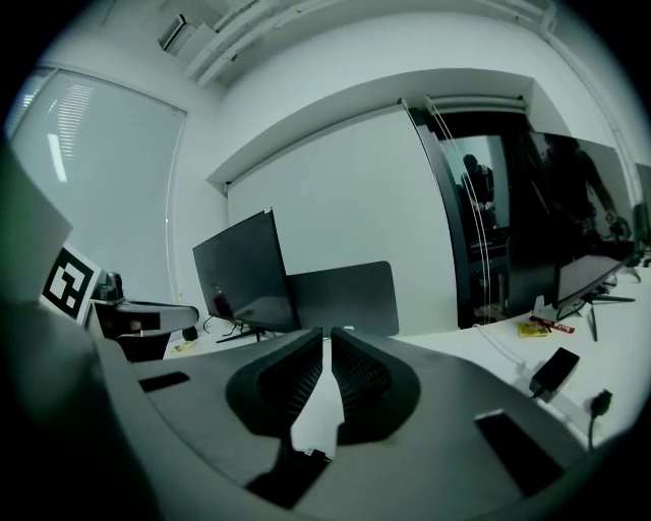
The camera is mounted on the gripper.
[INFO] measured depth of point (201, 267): 64.7 cm
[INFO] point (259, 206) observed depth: 88.3 cm
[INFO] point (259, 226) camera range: 42.3 cm
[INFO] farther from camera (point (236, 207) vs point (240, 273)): point (236, 207)
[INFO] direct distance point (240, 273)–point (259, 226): 19.5 cm
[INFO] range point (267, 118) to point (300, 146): 27.1 cm
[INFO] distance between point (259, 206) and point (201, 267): 48.4 cm
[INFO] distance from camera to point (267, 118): 68.0 cm
